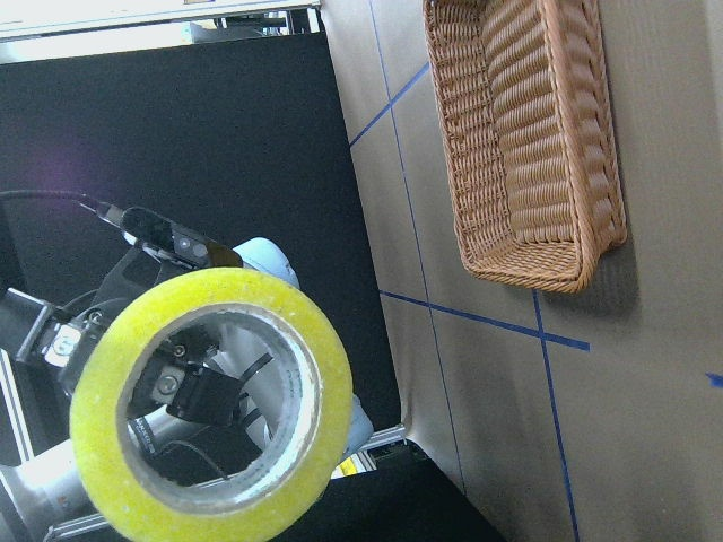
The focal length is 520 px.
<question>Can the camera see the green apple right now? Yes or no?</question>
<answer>no</answer>
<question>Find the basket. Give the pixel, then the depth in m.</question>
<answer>(524,136), 0.57m</answer>
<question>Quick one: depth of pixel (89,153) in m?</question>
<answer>I'd estimate 1.30m.</answer>
